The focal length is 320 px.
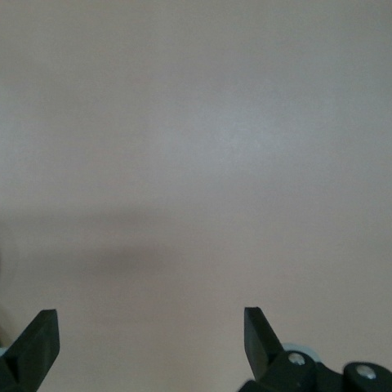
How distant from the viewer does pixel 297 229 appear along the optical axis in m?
0.615

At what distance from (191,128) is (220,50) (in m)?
0.149

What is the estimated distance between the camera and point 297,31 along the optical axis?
0.582 metres

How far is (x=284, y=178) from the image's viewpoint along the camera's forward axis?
60.6cm

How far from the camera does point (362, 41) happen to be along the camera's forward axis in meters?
0.590

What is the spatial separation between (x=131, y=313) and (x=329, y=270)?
0.393m

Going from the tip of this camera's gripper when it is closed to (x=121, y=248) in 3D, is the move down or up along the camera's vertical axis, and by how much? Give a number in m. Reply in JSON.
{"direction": "down", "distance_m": 0.041}

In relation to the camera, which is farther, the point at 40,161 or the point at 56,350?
the point at 40,161

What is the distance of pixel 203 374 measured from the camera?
630 mm

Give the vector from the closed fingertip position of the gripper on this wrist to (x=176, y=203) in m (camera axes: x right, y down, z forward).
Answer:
(-0.014, -0.046, 0.437)

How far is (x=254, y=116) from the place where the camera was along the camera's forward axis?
1.944 feet

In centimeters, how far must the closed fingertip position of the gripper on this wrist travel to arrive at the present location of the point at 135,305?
48.5

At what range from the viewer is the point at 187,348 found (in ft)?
2.048

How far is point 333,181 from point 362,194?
60 mm

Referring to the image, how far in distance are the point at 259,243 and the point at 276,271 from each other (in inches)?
2.53

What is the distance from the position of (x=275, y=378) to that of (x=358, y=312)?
2.089ft

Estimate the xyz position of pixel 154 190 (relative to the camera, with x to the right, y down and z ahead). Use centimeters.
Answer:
(-8.0, -1.0, 59.5)

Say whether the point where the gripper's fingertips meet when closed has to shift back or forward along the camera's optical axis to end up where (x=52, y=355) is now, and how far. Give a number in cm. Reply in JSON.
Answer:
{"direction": "back", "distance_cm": 2.5}

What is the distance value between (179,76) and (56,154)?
10.67 inches

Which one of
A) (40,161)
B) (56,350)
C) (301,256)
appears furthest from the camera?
(301,256)

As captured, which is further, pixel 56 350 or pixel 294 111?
pixel 294 111

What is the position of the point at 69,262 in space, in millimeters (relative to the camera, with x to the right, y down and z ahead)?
(-248, 130, 598)

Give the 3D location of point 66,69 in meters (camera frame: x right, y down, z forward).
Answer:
(-0.239, -0.235, 0.567)

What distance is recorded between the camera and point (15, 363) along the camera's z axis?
0.108 meters

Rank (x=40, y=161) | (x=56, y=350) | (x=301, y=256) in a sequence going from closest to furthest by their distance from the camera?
(x=56, y=350) < (x=40, y=161) < (x=301, y=256)

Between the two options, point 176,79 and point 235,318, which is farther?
point 235,318

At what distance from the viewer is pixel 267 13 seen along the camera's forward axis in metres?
0.577
